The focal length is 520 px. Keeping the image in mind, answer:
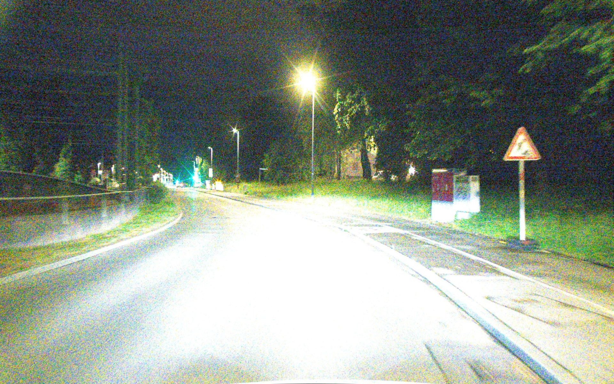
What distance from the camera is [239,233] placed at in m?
14.4

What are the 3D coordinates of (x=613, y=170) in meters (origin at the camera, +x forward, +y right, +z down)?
(25.90, 15.14, -0.87)

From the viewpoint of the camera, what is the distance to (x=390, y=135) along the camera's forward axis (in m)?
38.2

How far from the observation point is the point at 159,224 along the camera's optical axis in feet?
51.0

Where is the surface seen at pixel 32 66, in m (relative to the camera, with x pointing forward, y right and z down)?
(18.11, -9.79, -4.10)

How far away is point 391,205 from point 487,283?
16.9 metres

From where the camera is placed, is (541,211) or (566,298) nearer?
(566,298)

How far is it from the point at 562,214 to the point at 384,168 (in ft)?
78.4

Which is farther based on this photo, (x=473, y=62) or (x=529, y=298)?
(x=473, y=62)

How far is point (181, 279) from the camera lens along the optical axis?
25.3 ft

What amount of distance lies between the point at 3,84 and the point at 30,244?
15.2 m

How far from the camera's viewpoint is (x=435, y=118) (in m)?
18.2

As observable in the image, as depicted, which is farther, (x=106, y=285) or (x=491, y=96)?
(x=491, y=96)

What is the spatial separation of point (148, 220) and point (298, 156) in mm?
48835

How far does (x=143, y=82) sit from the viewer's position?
23.5 meters

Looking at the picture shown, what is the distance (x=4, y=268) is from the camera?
753cm

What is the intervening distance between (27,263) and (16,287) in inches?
51.7

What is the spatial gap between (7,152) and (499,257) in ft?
111

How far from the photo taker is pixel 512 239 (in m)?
12.4

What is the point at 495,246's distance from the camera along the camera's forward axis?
39.5 feet

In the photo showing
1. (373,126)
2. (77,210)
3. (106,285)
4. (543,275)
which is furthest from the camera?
(373,126)

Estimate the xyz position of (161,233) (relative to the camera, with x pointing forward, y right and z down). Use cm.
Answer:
(1379, -404, 114)

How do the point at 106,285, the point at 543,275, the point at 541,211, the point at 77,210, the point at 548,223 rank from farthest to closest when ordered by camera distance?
the point at 541,211 > the point at 548,223 > the point at 77,210 > the point at 543,275 > the point at 106,285
